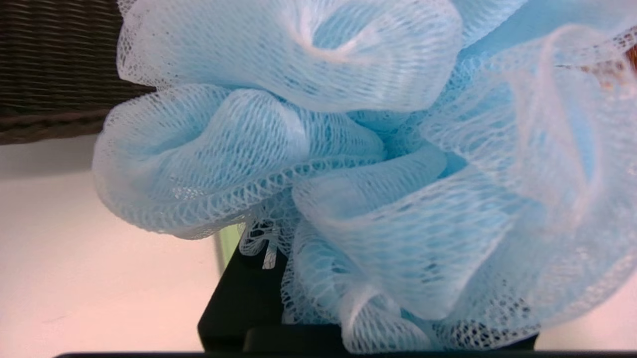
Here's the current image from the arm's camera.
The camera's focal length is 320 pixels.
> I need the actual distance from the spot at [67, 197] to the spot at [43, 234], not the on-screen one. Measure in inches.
Straight line: 1.5in.
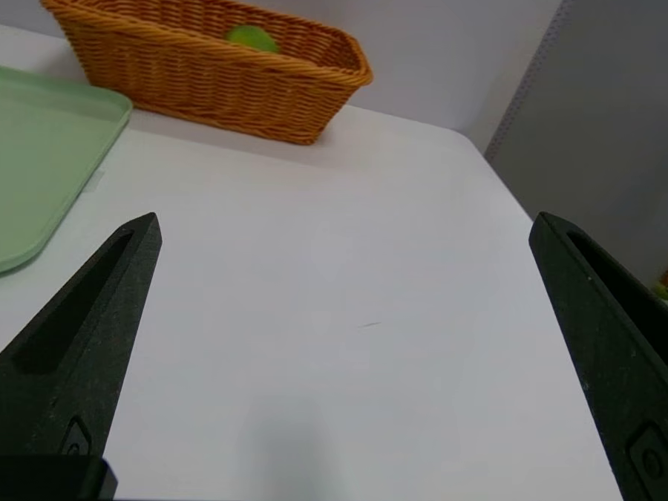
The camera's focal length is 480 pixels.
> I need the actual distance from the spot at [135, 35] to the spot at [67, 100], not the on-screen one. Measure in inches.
Straight line: 3.8in.
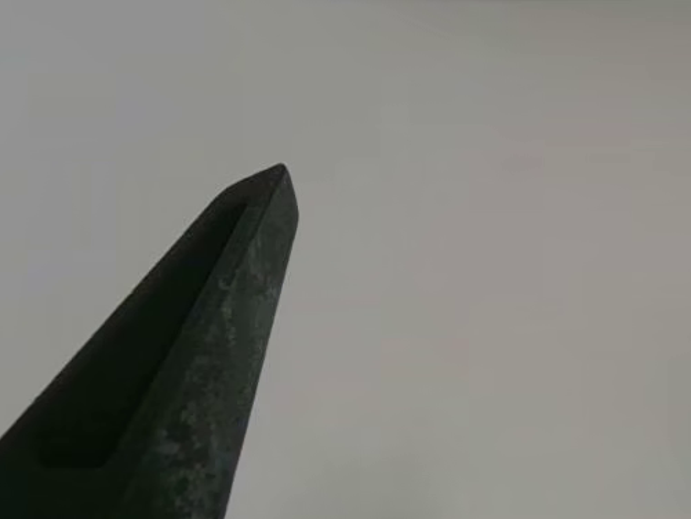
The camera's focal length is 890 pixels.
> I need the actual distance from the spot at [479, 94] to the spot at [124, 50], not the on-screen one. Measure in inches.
Straight line: 7.1in.
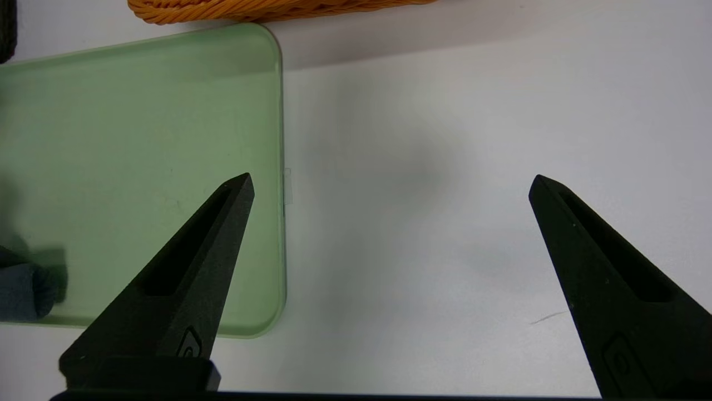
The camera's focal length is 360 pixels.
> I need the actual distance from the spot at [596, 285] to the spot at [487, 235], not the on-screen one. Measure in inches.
Straight line: 7.5in.
